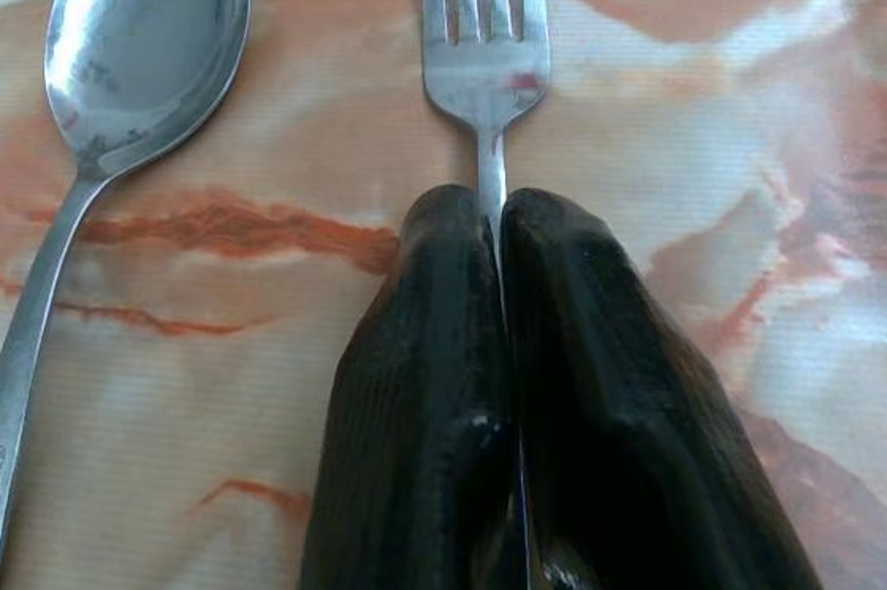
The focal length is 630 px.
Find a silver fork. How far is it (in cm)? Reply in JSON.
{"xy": [487, 79], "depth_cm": 11.9}
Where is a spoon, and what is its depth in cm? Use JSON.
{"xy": [148, 24], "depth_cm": 11.7}
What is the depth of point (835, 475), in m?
0.09
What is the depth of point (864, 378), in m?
0.09
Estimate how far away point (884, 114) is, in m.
0.11
